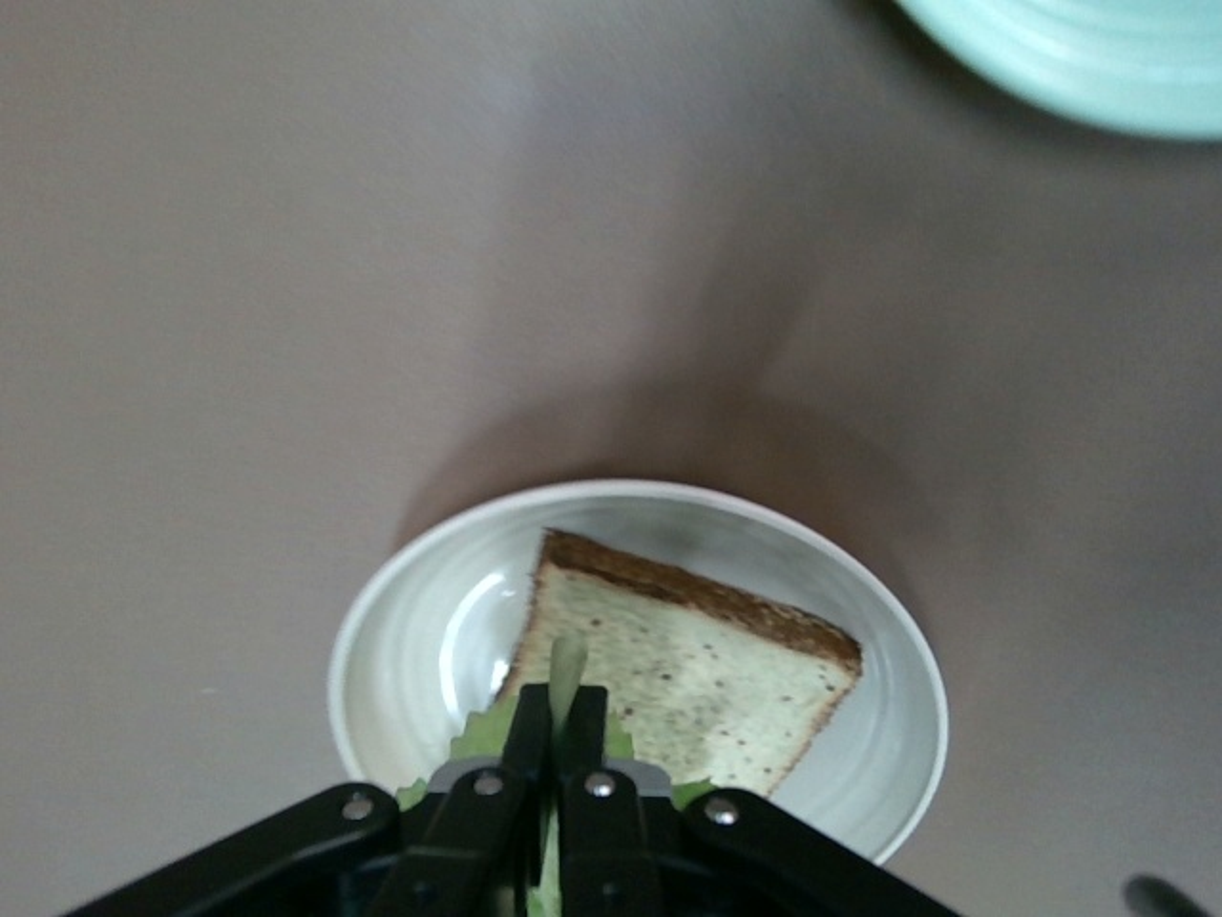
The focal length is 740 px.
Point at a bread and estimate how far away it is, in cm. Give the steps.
Location: (722, 677)
Edge pixels: (527, 624), (823, 724)
Apparent size = √((823 − 527)² + (724 − 624)²) = 312 px
Actual size ≈ 10.1 cm
Distance = focal length × actual size / apparent size = 740 × 10.1 / 312 = 24.0 cm
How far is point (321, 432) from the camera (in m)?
0.227
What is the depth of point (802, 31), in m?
0.167
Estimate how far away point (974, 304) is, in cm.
19.1
